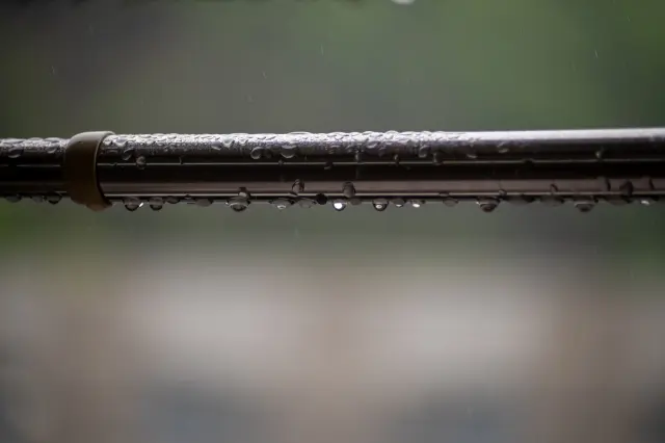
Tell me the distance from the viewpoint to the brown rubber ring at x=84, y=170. 31.8 cm
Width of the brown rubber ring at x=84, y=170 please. 1.1 cm
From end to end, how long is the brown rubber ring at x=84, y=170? 2.8 cm
